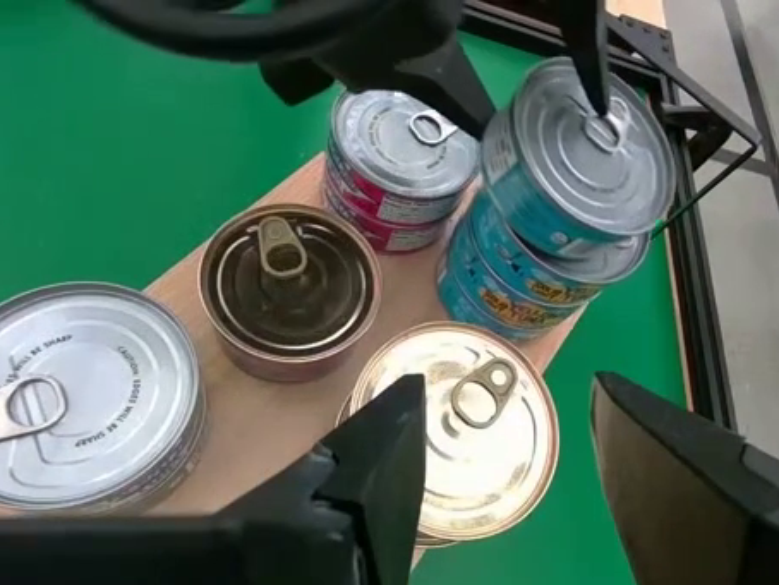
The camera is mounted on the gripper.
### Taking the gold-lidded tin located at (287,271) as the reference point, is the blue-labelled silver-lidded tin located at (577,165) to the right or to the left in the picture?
right

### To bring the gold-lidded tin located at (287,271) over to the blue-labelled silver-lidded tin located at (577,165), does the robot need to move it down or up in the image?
up

